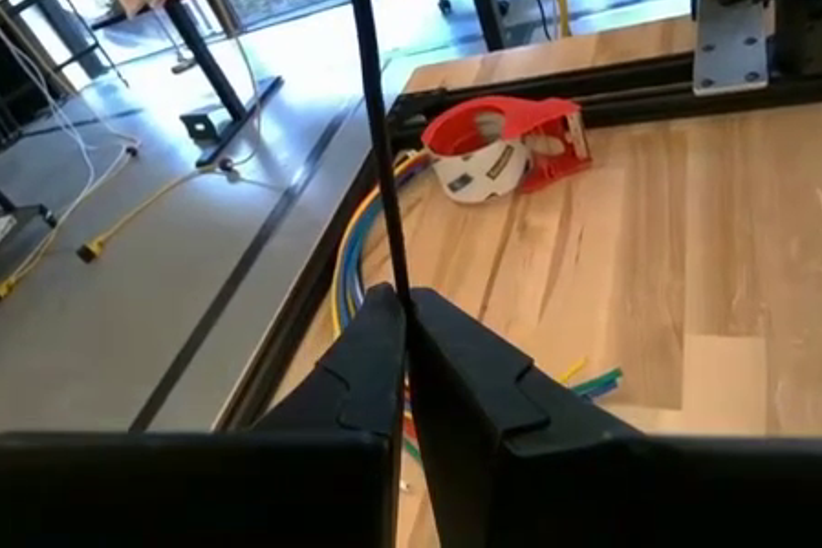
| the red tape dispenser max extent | 12 cm |
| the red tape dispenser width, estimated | 8 cm |
